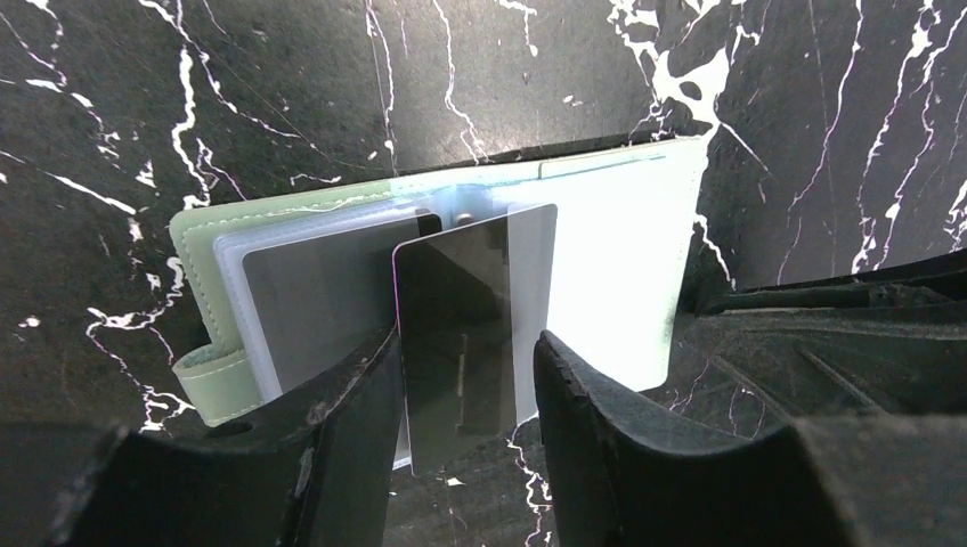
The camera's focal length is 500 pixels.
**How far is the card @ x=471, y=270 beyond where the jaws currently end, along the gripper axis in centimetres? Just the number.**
0.8

